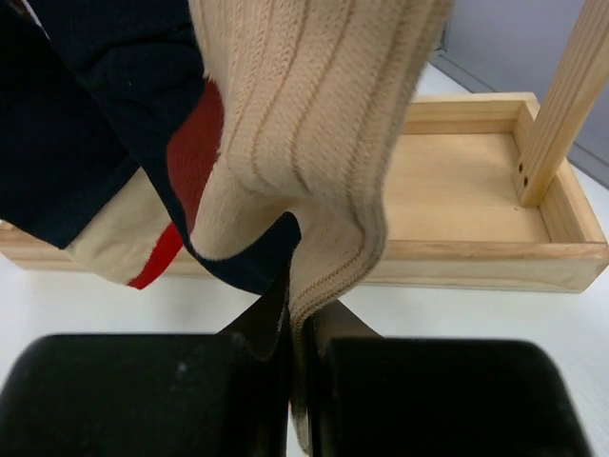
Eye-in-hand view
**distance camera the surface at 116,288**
Approximately 37.8 cm.

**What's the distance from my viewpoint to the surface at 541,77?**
Approximately 52.2 cm.

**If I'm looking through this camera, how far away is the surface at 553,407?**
Approximately 3.1 cm.

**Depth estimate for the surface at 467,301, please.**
Approximately 32.8 cm.

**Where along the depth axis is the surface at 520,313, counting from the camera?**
Approximately 31.5 cm.

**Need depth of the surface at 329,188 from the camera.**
Approximately 7.3 cm.

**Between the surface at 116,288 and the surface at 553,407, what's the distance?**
Approximately 41.0 cm.

